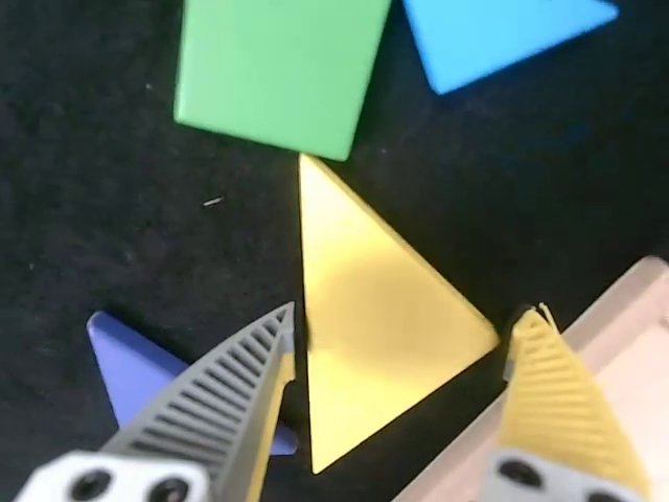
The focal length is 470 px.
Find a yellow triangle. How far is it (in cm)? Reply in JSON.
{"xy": [368, 318], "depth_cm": 11.6}
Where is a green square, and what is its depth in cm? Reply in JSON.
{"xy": [275, 72], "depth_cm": 9.2}
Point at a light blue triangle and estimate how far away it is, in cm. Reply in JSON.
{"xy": [467, 39], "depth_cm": 9.1}
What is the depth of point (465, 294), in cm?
12.3
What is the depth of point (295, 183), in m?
0.112
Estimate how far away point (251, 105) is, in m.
0.095
